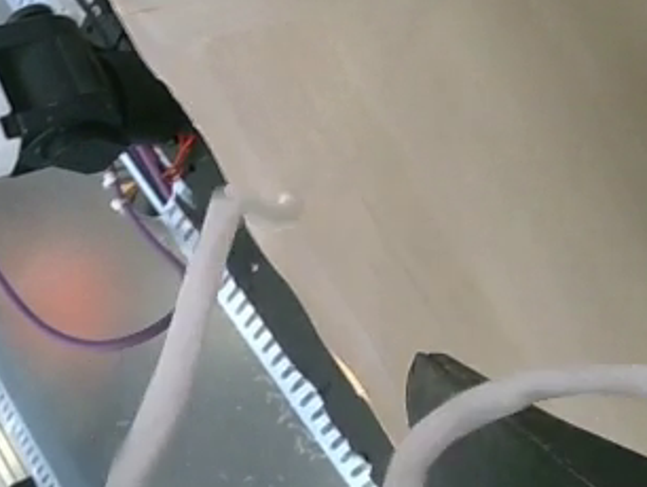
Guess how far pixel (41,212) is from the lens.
About 70.1 cm.
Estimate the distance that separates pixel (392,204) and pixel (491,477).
About 9.5 cm.
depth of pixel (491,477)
About 11.1 cm.
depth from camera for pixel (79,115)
About 45.2 cm.
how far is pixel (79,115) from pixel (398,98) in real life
About 28.9 cm.
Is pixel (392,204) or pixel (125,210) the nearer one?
Pixel (392,204).
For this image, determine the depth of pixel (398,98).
About 21.0 cm.
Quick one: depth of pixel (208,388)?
About 60.8 cm.
